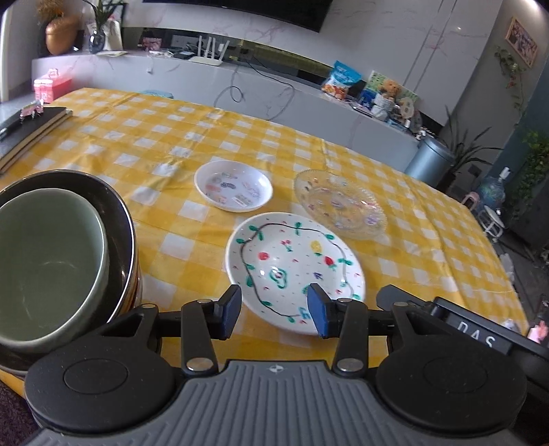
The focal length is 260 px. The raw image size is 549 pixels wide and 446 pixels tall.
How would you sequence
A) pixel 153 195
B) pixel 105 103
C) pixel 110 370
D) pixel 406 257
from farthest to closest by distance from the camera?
pixel 105 103 > pixel 406 257 > pixel 153 195 > pixel 110 370

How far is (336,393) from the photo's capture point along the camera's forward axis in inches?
1.94

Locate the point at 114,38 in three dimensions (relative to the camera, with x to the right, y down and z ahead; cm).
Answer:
(-112.7, -133.6, 113.5)

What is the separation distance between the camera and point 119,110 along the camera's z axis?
0.393m

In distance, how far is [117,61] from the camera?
1.158 m

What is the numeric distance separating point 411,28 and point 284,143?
5.295 feet

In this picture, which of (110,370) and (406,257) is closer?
(110,370)

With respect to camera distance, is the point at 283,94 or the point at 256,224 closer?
the point at 256,224

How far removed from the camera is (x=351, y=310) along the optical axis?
9.3 centimetres

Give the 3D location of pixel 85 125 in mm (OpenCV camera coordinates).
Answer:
(-330, -181, 327)

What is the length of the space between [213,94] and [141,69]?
52.8cm

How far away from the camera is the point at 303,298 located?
231 millimetres

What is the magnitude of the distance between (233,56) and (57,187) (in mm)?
1672

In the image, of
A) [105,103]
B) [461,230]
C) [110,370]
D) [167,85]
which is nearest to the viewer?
[110,370]

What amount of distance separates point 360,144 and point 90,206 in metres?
1.651

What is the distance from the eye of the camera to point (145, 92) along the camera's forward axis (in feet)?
3.636

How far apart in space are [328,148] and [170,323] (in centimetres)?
50.3

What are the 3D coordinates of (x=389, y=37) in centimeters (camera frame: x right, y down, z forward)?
(74.6, -125.8, 120.1)

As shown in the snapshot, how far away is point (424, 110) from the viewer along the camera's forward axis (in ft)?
4.997

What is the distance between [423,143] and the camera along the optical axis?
4.514 feet

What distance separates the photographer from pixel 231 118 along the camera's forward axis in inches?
18.99

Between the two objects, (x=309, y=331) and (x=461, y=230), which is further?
(x=461, y=230)

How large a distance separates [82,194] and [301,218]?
0.759 feet
